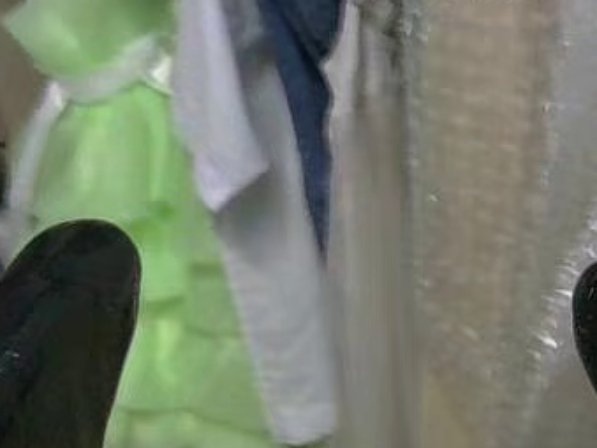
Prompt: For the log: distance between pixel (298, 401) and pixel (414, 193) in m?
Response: 0.392 metres

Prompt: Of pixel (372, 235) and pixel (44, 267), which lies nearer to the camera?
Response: pixel (44, 267)

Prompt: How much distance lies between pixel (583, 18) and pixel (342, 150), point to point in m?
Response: 0.210 metres

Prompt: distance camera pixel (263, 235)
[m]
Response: 0.597 metres

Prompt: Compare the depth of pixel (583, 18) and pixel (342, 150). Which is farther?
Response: pixel (342, 150)

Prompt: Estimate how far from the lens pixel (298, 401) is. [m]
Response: 0.654 metres

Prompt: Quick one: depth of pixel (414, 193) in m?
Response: 0.305 metres

